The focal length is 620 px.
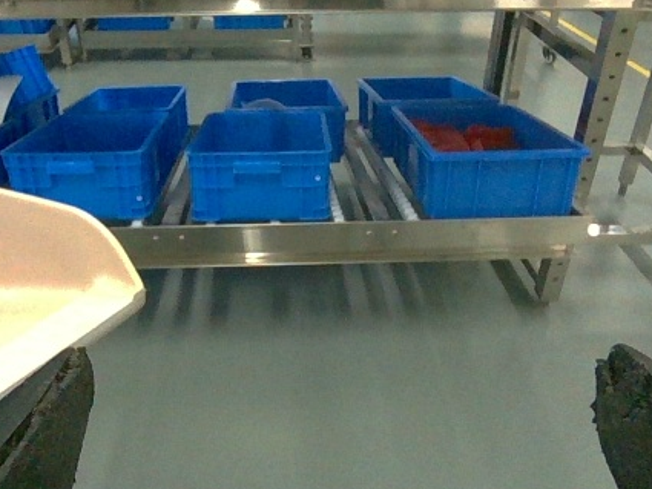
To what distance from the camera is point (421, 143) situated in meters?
1.39

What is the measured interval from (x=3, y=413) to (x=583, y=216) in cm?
137.9

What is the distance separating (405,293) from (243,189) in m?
0.66

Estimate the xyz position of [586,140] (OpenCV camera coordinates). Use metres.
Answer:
(0.632, -0.255, 1.531)

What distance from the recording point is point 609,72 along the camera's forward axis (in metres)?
1.47

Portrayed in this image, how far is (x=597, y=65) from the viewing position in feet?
4.87

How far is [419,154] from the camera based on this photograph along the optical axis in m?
1.39

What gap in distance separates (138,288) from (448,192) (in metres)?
1.14

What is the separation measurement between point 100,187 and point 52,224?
1043mm

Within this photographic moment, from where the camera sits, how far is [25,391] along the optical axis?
8.3 centimetres

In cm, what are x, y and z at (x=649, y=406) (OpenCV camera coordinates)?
(4.5, 2.3, 8.9)

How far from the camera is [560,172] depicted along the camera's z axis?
1.31 metres

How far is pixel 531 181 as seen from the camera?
1.32m

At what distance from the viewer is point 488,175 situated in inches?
51.39

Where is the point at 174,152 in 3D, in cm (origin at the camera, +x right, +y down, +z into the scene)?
(-38.2, -23.2, 151.5)

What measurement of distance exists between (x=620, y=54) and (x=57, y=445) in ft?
5.06

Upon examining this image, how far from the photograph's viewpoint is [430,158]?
4.254 feet
